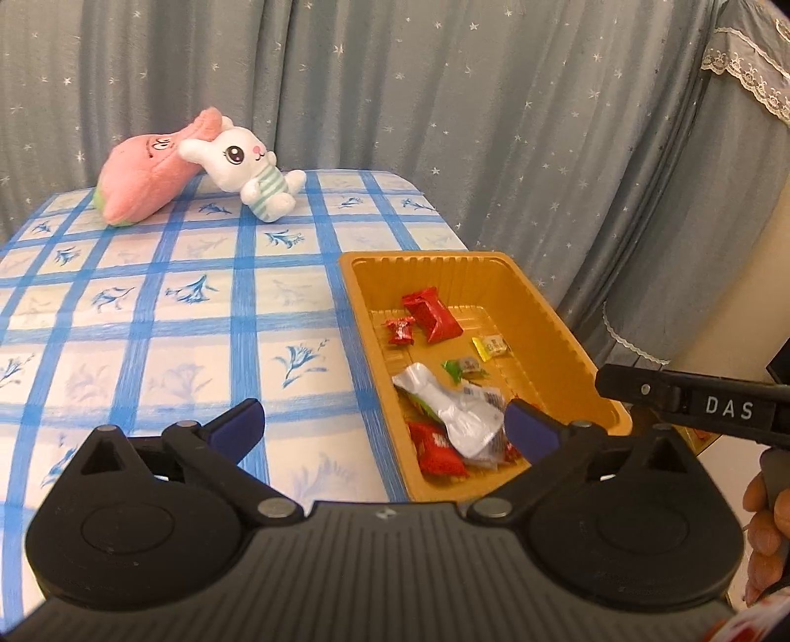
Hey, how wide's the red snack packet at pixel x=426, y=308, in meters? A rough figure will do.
It's about 0.04 m across.
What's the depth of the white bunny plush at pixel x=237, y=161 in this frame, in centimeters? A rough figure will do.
Maybe 44 cm.
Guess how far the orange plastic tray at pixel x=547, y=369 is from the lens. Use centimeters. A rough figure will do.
Its depth is about 36 cm.
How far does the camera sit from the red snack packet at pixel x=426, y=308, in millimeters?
About 397 mm from the camera.
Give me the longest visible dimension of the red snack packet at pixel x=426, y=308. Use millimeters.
That's around 61 mm.
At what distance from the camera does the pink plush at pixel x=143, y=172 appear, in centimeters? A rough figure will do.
Roughly 42 cm.
